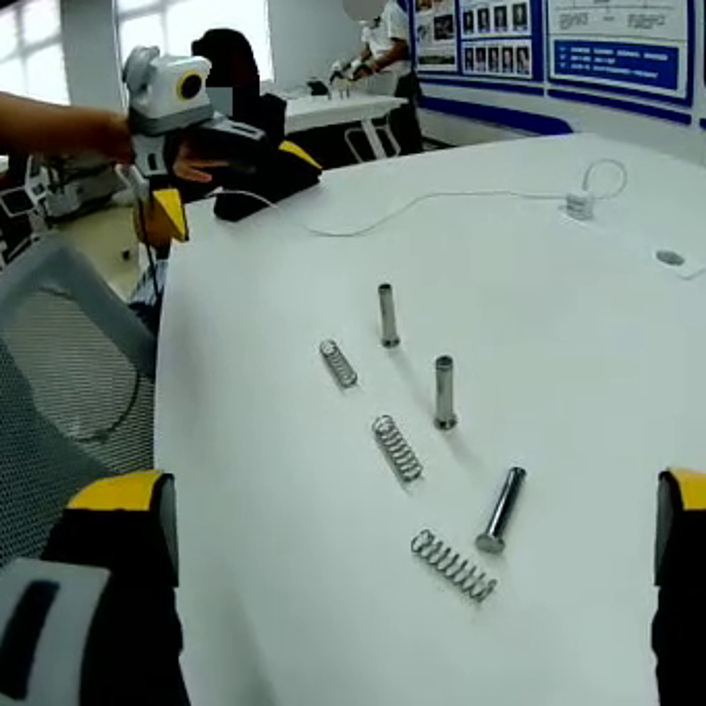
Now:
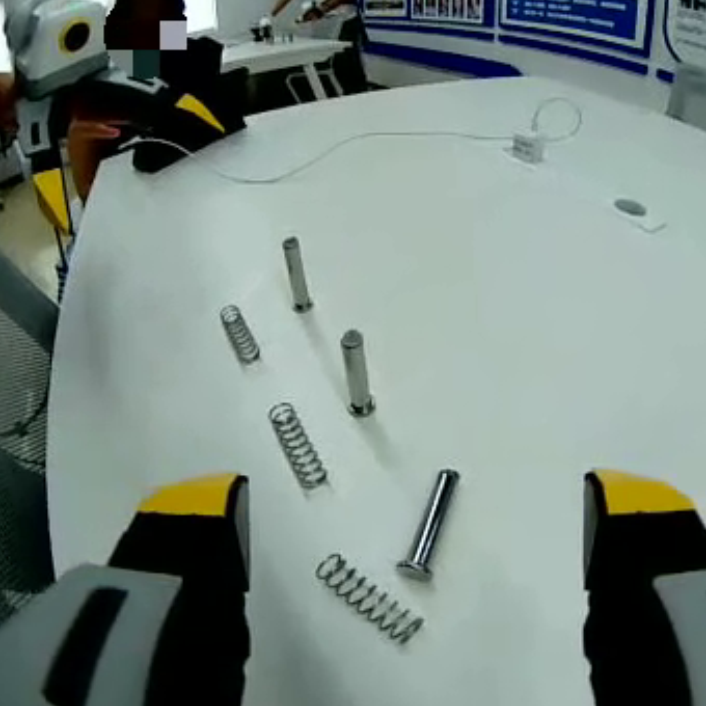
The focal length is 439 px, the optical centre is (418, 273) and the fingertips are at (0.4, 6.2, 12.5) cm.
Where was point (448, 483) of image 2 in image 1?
[517, 477]
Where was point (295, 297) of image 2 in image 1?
[385, 335]
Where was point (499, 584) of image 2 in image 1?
[560, 557]
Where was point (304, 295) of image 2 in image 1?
[393, 333]
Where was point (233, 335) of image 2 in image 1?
[332, 364]
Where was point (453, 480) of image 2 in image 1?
[521, 476]
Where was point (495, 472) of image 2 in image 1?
[555, 471]
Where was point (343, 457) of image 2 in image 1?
[432, 460]
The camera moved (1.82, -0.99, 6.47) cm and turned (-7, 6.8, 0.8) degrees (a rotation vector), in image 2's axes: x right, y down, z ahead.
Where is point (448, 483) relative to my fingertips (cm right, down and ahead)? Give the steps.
Match in image 1: (517, 477)
Lens distortion: too large to triangulate
Estimated depth: about 19.9 cm
Right of the camera: about 1.5 cm
Down from the camera: about 10.4 cm
From the fingertips = (right, down, depth) - fingertips = (1.5, 10.4, 19.9) - (0.4, 6.2, 12.5) = (1.1, 4.2, 7.4) cm
Is that point where the fingertips would close? no
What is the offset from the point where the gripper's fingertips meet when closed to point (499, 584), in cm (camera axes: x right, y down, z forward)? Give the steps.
Match in image 1: (560, 557)
Lens distortion: large, but it mostly cancels out here
Corrected for the turn = (560, 557) rotated by (7, -6.8, -0.8) degrees = (500, 478)
Disparity in y = 478 - 584 = -106 px
Pixels from centre = 478 - 273 = 205 px
Depth = (focal length * move down - pixels from centre * move ahead) / disparity = (439 * (-0.99) - 205 * 6.47) / (-106) = (-434.61 - 1326.35) / (-106) = -1760.96 / (-106) = 16.6 cm
Right of the camera: about 3.8 cm
Down from the camera: about 14.7 cm
From the fingertips = (right, down, depth) - fingertips = (3.8, 14.7, 16.6) - (0.4, 6.2, 12.5) = (3.4, 8.5, 4.1) cm
Is that point where the fingertips would close? no
